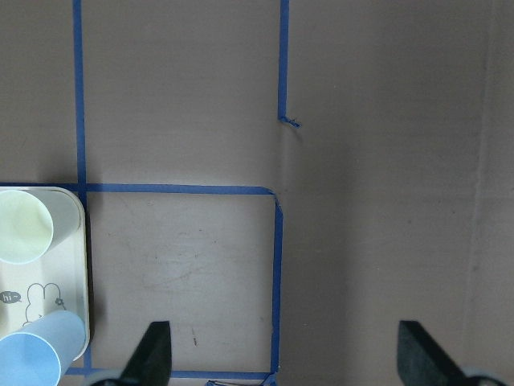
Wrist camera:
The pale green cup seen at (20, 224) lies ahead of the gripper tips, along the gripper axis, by 11.5 inches.
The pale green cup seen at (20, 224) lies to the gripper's left.
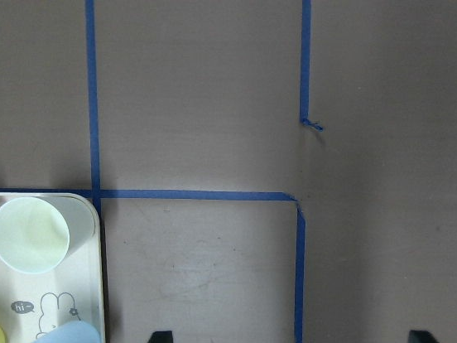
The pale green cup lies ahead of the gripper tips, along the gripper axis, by 10.9 inches.
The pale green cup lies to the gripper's left.
